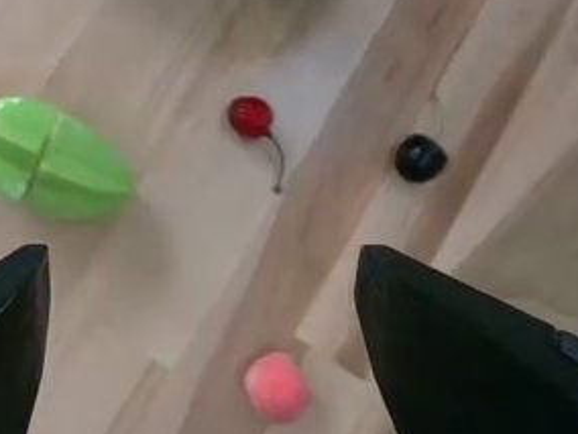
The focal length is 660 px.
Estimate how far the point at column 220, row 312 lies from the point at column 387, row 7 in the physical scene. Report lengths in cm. 19.3 centimetres
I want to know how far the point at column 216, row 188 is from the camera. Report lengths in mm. 347 millimetres
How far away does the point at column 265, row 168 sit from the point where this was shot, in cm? 35.5 centimetres
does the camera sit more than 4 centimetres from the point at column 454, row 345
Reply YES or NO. YES
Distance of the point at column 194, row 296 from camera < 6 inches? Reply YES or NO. NO
